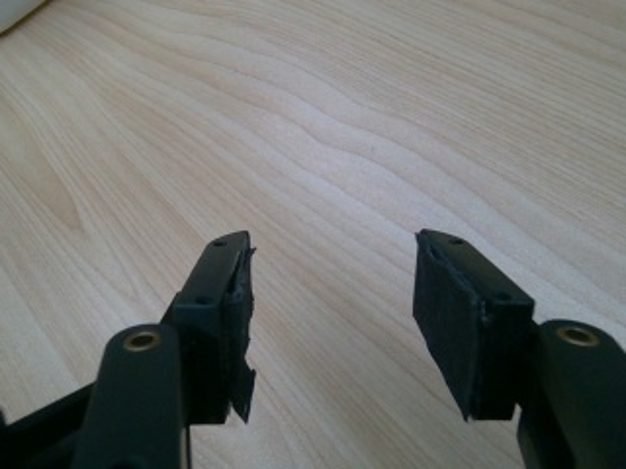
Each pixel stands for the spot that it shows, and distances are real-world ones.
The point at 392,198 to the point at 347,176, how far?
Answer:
About 0.9 inches
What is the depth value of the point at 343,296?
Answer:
About 6.5 inches
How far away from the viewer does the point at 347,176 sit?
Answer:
About 7.4 inches
